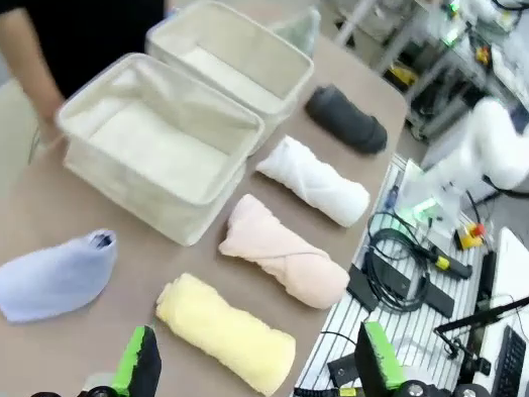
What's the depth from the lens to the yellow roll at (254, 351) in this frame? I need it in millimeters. 506 millimeters
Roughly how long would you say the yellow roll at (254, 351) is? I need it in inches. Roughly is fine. 9 inches
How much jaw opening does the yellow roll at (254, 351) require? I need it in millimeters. 78 millimeters
